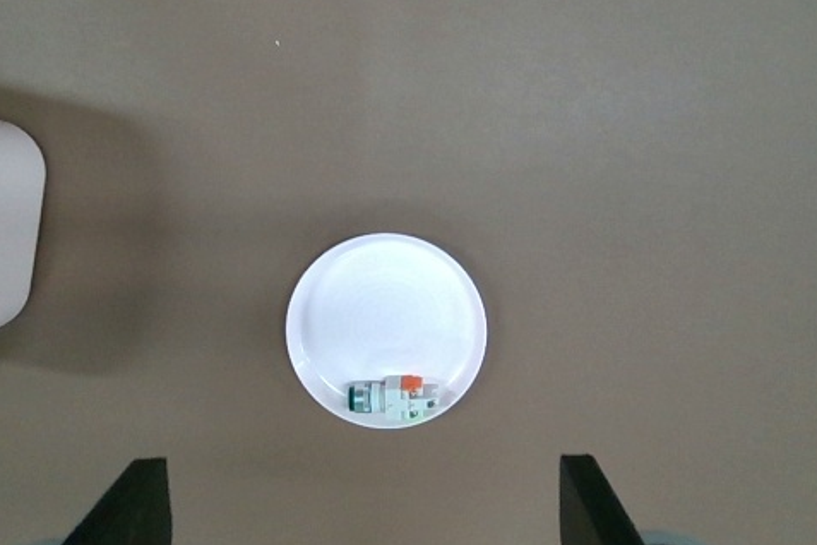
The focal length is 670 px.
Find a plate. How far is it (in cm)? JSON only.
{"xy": [382, 307], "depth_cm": 61.6}
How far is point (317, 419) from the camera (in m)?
0.639
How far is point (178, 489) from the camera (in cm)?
65.2
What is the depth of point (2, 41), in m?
0.607
